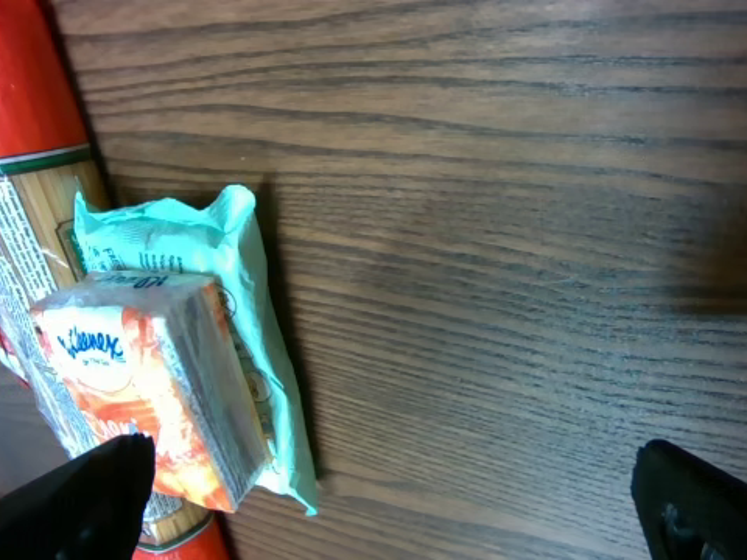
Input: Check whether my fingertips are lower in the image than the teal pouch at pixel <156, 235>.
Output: yes
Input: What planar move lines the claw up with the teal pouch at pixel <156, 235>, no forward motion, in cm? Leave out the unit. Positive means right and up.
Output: -7.4, 1.9
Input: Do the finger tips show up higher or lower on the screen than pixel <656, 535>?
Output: higher
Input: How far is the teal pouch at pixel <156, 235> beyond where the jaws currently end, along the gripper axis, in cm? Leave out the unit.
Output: 7.4
